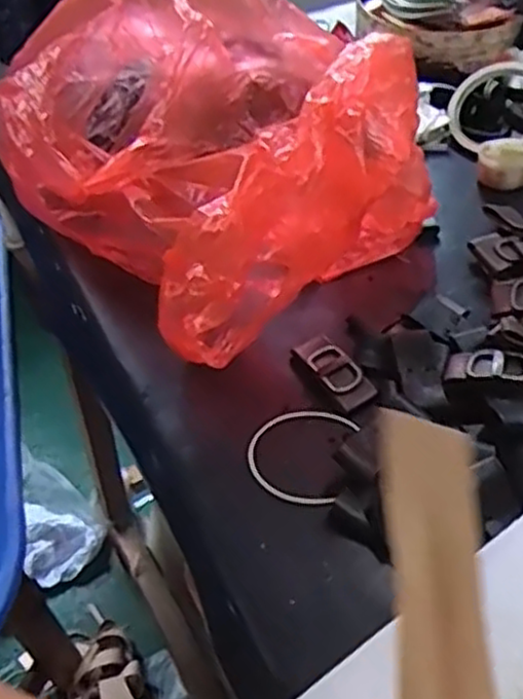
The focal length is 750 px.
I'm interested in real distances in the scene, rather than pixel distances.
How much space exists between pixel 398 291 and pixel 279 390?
0.125 meters

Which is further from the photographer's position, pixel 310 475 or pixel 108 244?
pixel 108 244

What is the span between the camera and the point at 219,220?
17.95 inches

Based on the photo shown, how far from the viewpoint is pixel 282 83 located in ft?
2.185

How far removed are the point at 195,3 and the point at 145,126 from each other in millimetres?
186

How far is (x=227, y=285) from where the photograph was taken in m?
0.446

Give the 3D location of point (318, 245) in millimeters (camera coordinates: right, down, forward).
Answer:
(34, -63, 450)

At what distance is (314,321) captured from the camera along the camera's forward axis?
0.544 metres

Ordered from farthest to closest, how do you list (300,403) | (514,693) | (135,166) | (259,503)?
1. (135,166)
2. (300,403)
3. (259,503)
4. (514,693)

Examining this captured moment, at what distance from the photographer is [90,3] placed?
0.584m

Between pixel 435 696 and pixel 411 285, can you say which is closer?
pixel 435 696

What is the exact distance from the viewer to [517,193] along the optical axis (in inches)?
25.19

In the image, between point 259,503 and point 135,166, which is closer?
point 259,503

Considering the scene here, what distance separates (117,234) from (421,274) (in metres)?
0.232

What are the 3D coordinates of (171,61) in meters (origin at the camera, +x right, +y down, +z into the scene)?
(-0.070, -0.222, 0.569)

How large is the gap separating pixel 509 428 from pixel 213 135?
0.361 m

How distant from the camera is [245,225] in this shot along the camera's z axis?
0.455 m

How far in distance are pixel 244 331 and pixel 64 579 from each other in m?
0.830

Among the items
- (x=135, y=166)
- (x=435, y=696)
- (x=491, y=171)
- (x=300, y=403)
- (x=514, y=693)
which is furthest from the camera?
(x=491, y=171)

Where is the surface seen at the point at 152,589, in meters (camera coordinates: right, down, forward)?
(-0.150, 0.329, 1.061)

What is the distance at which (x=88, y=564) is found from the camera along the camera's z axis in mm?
1175

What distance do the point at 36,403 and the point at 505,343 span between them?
3.122ft

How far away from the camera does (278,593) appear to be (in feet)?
1.308
